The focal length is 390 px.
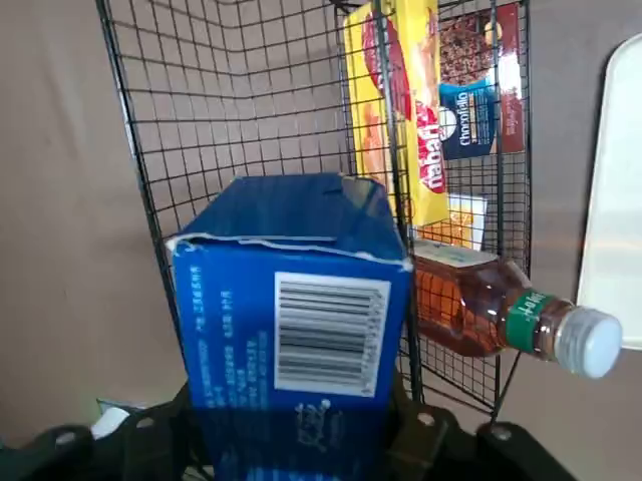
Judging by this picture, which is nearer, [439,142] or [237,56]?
[439,142]

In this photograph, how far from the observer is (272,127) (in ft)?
2.012

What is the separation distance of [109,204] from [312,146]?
46.7cm

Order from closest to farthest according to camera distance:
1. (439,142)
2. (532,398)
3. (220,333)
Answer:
(220,333) < (439,142) < (532,398)

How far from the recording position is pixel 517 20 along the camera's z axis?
0.404 metres

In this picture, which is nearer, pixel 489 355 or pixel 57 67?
pixel 489 355

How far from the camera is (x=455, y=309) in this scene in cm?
28.6

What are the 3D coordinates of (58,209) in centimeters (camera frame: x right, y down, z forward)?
(-58.8, -7.7, 85.2)

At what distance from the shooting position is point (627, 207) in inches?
18.55

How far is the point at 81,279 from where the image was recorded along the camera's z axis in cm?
89.0

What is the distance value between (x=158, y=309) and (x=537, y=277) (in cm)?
71.5

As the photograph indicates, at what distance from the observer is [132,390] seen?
0.945 m

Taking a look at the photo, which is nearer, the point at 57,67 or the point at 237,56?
the point at 237,56

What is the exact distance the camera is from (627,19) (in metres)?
0.423

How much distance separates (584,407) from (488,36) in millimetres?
522

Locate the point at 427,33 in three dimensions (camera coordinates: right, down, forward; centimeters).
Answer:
(8.2, -16.8, 30.6)

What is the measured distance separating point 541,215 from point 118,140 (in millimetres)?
731

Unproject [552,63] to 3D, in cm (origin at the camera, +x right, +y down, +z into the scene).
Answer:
(27.1, -21.6, 45.7)

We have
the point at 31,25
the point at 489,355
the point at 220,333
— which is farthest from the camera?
the point at 31,25

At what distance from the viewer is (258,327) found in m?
0.093

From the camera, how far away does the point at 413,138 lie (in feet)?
1.077

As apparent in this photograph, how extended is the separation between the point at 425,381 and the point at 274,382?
0.593 m

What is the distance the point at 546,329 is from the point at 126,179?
2.478 ft
